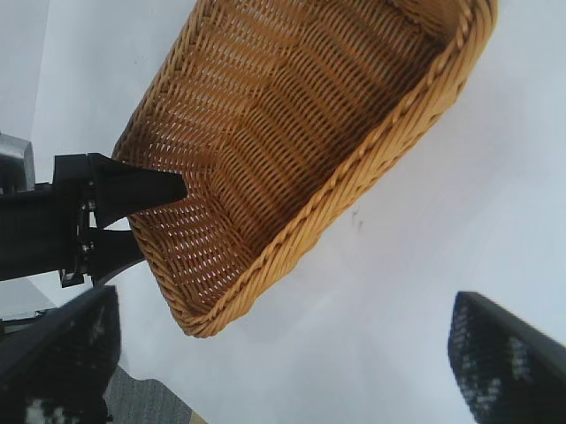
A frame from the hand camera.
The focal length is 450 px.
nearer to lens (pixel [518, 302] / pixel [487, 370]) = pixel [487, 370]
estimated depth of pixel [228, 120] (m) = 0.396
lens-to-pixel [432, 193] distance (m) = 0.296
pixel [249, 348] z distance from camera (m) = 0.394
